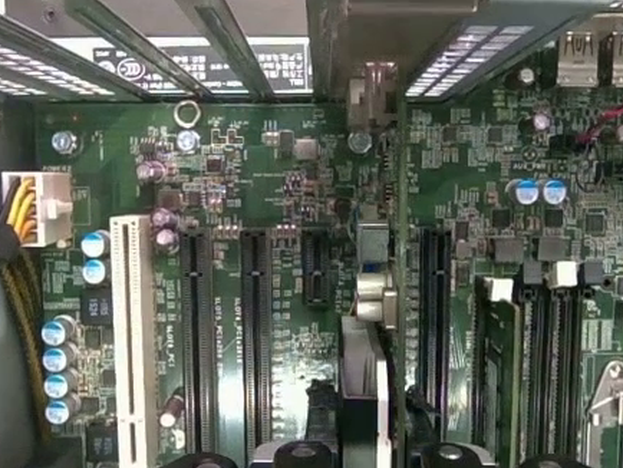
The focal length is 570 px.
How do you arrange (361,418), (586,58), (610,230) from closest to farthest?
(361,418)
(586,58)
(610,230)

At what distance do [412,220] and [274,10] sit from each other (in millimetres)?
110

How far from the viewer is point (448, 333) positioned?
193 millimetres

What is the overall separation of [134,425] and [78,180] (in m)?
0.084

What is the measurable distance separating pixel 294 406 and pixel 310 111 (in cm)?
10.3

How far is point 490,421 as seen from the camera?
7.75 inches

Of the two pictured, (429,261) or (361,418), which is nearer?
(361,418)

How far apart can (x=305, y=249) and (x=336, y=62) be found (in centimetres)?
7.6

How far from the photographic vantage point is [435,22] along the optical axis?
0.094 metres

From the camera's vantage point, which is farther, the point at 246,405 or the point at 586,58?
the point at 246,405

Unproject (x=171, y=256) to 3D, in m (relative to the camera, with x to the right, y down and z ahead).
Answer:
(-0.047, 0.008, 0.194)

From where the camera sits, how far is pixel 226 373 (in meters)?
0.198

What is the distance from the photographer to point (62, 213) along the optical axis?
0.606ft

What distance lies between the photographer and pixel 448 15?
89 mm

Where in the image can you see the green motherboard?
(570, 240)

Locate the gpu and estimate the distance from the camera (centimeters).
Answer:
(366, 352), 13.9 centimeters

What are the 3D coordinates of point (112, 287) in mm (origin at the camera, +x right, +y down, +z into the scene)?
(-64, 17, 186)

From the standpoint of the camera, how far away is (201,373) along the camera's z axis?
0.197m

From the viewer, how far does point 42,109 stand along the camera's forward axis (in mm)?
192
